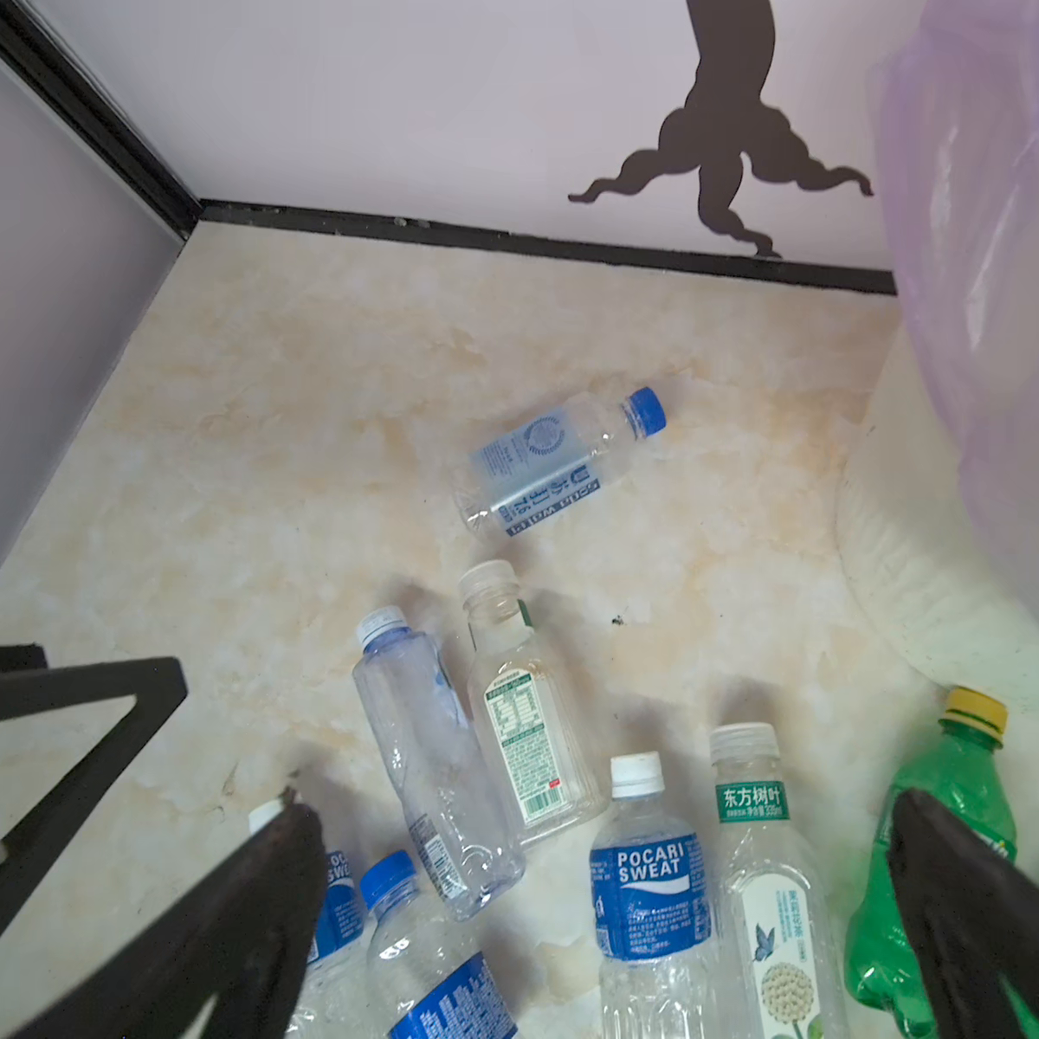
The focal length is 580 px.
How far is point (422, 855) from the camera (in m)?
0.33
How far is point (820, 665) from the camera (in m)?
0.39
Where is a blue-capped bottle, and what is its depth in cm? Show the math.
Location: (569, 452)
Endpoints: (459, 511), (659, 403)
Size in pixels = √((659 - 459)² + (511 - 403)²) = 227 px
Physical size ≈ 16.1 cm
Distance from the camera = focal length · physical size / size in pixels = 580 · 16.1 / 227 = 41.1 cm
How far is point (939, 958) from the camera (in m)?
0.08
